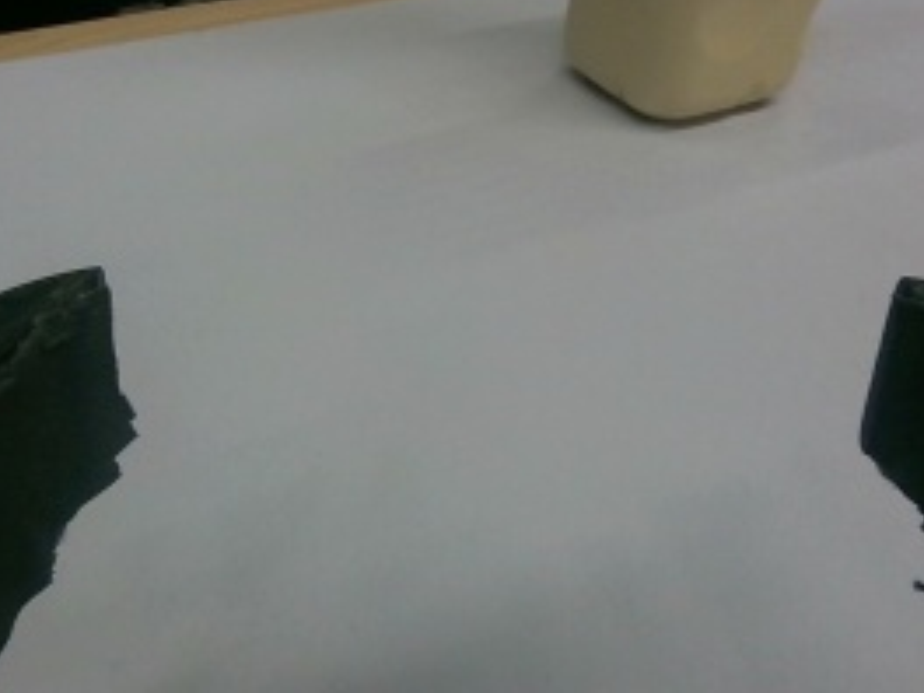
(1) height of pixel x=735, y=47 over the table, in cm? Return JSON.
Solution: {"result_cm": 3.5}
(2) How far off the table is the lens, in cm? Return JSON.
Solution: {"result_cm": 15.6}
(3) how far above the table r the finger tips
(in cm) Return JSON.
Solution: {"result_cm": 7.7}
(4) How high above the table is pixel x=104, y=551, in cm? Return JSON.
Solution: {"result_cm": 0.0}
